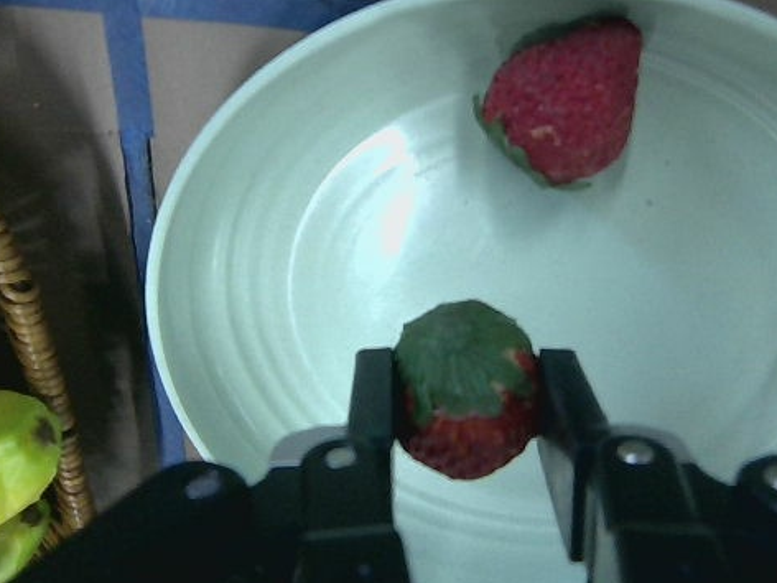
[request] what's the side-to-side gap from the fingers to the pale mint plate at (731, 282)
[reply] 67mm right, approximately.
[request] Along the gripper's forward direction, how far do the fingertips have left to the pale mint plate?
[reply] 37mm ahead.
